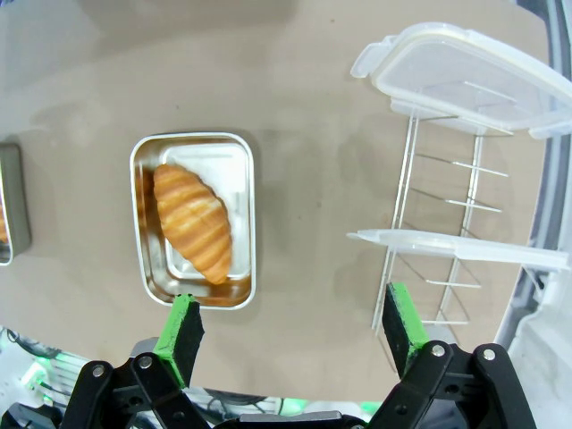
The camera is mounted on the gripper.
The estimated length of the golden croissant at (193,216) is 12.2 centimetres.
